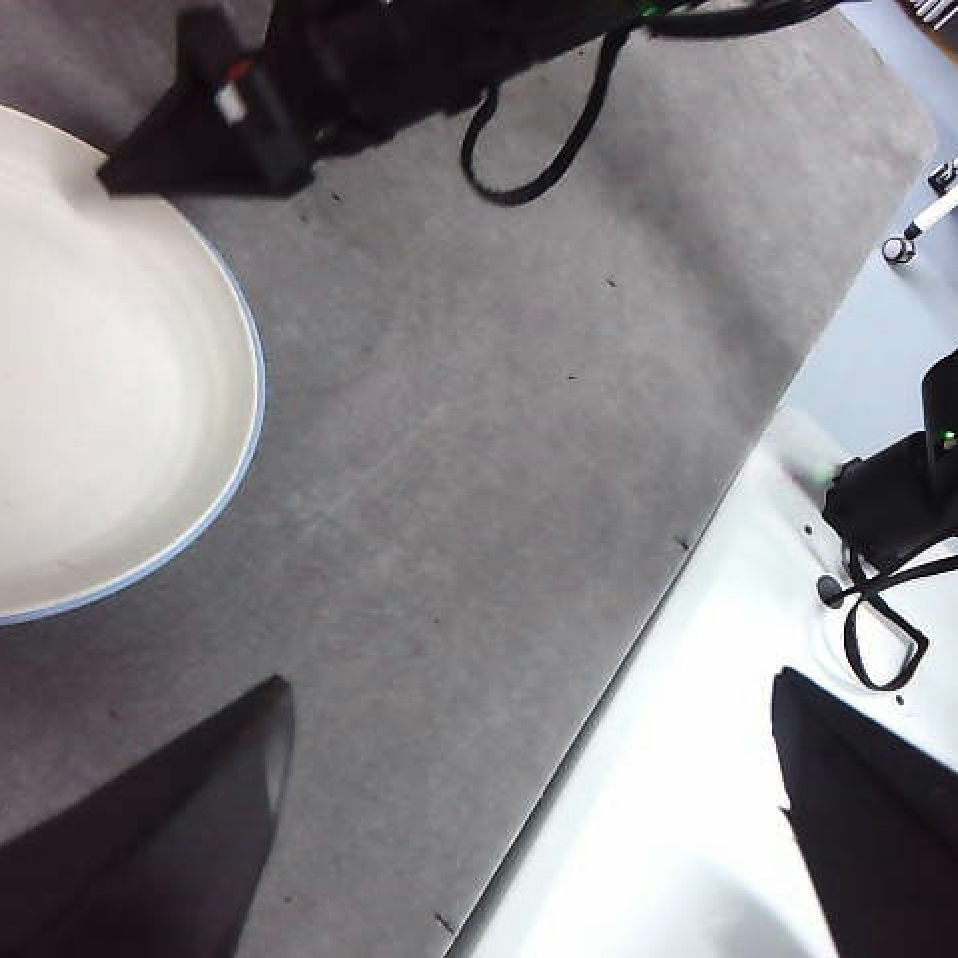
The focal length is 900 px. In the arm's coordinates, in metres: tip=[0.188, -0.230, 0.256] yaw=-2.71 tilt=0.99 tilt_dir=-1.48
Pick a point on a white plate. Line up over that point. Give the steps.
White plate: at (42, 380)
Where the gripper would land: (225, 900)
Error right in the picture ~ -0.096 m
Error up in the picture ~ 0.165 m
Picture right, in the arm's axes = (cos(yaw), sin(yaw)) = (cos(-2.71), sin(-2.71)) = (-0.908, -0.418)
Picture up, in the arm's axes = (-sin(yaw), cos(yaw)) = (0.418, -0.908)
Move = error right * picture right + error up * picture up = -0.096 * (-0.908, -0.418) + 0.165 * (0.418, -0.908) = (0.156, -0.110) m
Target = tip + move = (0.188, -0.230) + (0.156, -0.110) = (0.344, -0.340) m
Distance to move = sqrt(0.156**2 + (-0.110)**2) = 0.191 m
Lined up before moving (within 0.02 m)? 0.191 >= 0.02, so no
